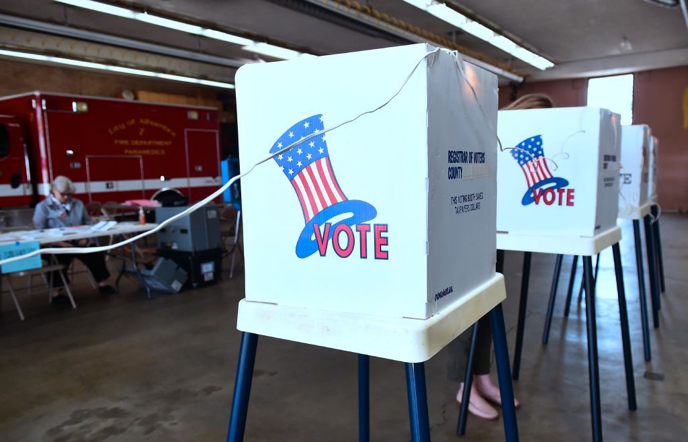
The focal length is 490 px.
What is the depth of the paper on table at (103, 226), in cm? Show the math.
Edges: (92, 226), (115, 224)
Actual span ~ 23.6 cm
Apparent span = sqrt((115 - 92)**2 + (226 - 224)**2) = 23 px
Distance = focal length * actual span / apparent span = 490 * 23.6 / 23 = 502.8 cm
